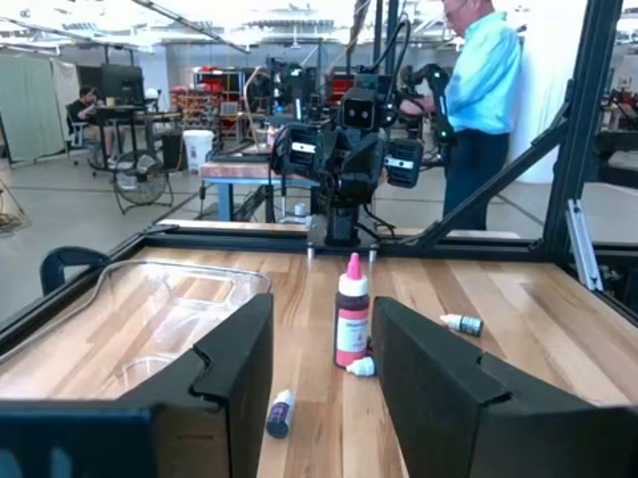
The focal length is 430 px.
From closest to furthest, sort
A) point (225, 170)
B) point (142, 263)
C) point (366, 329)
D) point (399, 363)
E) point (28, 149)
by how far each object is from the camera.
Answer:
point (399, 363), point (366, 329), point (142, 263), point (225, 170), point (28, 149)

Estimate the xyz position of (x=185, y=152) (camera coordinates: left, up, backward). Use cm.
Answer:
(147.7, 96.0, -466.8)

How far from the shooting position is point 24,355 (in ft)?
1.463

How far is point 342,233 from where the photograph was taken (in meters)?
0.761

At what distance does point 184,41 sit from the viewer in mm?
4560

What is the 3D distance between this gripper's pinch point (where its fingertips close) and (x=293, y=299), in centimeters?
49.4

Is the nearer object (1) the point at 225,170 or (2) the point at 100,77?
(1) the point at 225,170

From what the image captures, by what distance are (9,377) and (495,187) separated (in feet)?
2.367

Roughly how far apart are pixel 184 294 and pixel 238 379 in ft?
1.877

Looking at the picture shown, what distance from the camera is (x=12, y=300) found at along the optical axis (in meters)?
2.432

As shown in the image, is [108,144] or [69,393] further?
[108,144]

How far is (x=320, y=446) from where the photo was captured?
0.343m

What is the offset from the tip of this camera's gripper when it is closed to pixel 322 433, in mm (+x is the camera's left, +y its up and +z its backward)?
(1, -142, -246)

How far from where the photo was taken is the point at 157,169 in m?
4.562

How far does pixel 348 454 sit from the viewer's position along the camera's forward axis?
0.335 meters

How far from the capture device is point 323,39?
440.7cm

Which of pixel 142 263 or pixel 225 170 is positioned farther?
pixel 225 170

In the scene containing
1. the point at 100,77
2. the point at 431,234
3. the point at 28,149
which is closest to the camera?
the point at 431,234

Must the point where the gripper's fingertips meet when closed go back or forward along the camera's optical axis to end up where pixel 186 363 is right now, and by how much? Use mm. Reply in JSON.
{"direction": "back", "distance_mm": 43}

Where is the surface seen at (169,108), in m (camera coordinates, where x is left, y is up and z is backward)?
(1.701, 1.487, -4.789)

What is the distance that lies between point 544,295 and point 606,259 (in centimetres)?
21.6

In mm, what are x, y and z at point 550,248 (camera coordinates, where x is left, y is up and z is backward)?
(-394, -17, -756)

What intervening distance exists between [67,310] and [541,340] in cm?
58.6

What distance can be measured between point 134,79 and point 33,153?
147.0cm

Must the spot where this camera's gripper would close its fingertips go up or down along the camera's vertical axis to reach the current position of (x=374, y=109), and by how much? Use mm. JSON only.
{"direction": "up", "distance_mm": 195}

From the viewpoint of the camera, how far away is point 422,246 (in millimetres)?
770

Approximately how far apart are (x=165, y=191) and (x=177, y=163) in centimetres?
46.0
